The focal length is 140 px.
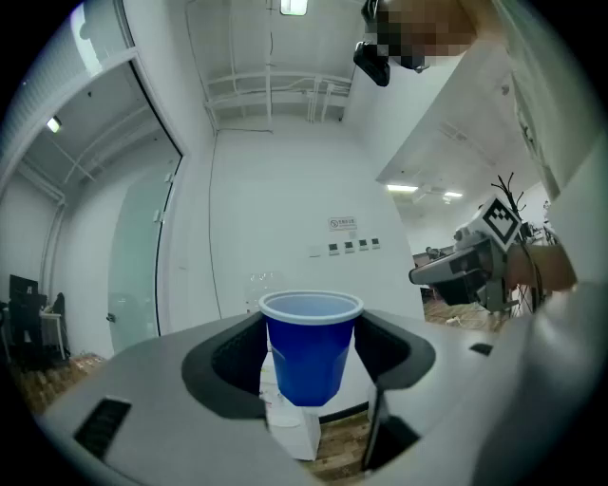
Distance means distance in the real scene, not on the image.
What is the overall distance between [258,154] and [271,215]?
78.1 centimetres

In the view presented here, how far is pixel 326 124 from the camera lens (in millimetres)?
1688

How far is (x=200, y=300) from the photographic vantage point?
0.87 metres

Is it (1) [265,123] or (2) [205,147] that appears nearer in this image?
(2) [205,147]

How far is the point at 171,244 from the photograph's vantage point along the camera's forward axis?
0.77 m

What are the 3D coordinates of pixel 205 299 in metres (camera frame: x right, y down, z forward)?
(-0.726, 0.417, 0.880)

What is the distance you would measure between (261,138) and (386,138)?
136.3 cm

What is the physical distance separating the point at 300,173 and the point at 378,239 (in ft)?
3.19

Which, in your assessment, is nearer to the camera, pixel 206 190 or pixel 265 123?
pixel 206 190

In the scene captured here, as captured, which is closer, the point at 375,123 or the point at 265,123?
the point at 375,123

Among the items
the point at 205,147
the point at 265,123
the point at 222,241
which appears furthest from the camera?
the point at 265,123

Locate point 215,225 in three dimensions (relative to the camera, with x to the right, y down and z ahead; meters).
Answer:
(-0.736, -0.139, 1.054)

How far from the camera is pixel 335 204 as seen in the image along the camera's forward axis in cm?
126.7

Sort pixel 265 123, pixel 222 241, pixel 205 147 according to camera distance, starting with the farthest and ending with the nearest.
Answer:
1. pixel 265 123
2. pixel 205 147
3. pixel 222 241

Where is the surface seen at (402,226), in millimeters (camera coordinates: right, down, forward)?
(995, -165, 1306)

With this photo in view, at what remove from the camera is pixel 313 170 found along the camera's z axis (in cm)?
136.2

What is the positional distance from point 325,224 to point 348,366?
114.9cm

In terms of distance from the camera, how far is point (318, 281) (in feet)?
3.42

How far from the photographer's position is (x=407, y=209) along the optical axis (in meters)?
3.23

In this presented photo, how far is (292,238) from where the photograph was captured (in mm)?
1115

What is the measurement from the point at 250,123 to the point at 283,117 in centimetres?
48.3

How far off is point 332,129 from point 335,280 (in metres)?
1.96

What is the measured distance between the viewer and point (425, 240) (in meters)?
3.04
